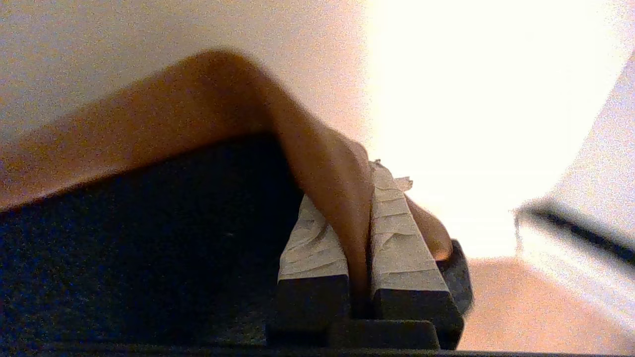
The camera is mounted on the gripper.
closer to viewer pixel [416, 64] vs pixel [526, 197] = pixel [416, 64]
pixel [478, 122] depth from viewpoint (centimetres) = 39.3
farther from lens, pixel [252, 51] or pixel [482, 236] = pixel [482, 236]
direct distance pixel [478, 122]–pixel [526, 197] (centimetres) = 18.6
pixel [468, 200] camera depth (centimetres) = 45.0
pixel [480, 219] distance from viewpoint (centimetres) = 47.5
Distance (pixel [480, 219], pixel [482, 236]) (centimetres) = 3.5
